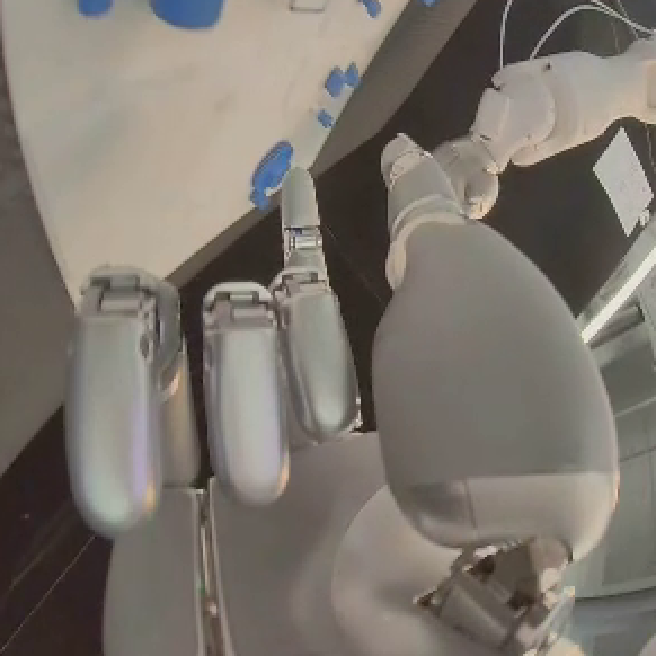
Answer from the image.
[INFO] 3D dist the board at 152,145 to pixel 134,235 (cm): 8.0
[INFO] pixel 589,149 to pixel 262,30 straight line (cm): 119.2
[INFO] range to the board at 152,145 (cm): 16.3
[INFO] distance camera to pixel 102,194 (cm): 15.5
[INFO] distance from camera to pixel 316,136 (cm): 41.0
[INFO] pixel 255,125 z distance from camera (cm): 25.0
